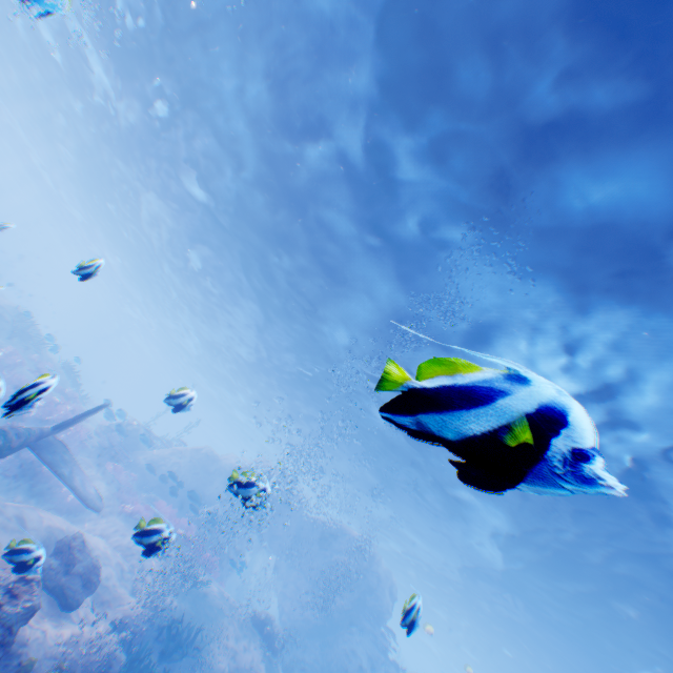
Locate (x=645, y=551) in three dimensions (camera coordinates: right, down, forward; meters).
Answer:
(10.59, 7.38, 11.55)

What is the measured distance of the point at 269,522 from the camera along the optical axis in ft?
75.0

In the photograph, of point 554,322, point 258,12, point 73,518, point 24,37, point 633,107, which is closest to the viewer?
point 633,107

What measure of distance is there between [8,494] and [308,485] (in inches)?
1187

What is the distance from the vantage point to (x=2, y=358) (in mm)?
18547

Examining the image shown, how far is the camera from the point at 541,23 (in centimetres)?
617

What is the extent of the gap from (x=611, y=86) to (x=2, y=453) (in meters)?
13.7

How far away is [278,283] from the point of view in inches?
699

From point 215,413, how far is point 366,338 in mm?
46412

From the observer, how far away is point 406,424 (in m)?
1.09

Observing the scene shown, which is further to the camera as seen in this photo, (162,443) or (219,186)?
(162,443)

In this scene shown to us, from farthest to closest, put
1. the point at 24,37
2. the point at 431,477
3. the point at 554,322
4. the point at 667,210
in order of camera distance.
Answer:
the point at 24,37
the point at 431,477
the point at 554,322
the point at 667,210

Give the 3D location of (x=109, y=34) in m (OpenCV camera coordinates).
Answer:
(-10.22, -13.64, 15.18)

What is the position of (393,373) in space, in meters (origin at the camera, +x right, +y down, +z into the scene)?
(0.20, 0.13, 1.19)

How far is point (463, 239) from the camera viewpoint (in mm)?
9531

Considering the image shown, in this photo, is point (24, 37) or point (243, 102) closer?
point (243, 102)

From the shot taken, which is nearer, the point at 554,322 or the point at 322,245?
the point at 554,322

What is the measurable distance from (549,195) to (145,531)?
987 centimetres

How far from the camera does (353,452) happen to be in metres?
24.2

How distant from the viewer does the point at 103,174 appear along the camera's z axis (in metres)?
26.0

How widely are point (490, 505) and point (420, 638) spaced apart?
152 feet

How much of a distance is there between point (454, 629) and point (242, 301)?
37021 millimetres

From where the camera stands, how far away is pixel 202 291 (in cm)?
2617
